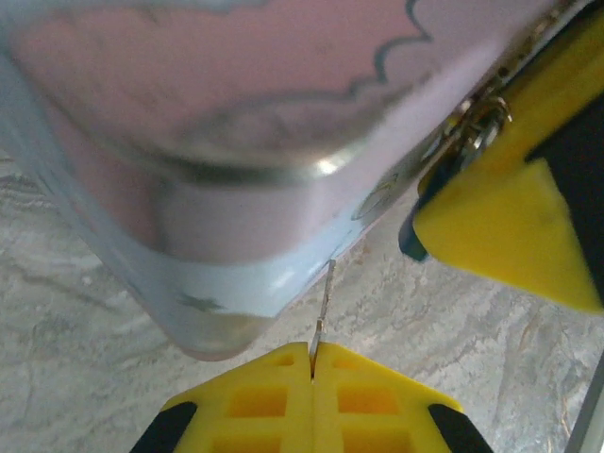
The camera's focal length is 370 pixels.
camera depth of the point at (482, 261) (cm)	8.5
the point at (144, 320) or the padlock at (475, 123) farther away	point at (144, 320)
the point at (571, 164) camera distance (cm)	6.1
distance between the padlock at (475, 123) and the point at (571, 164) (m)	0.032
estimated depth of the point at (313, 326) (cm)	15.6
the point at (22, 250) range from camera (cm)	11.3
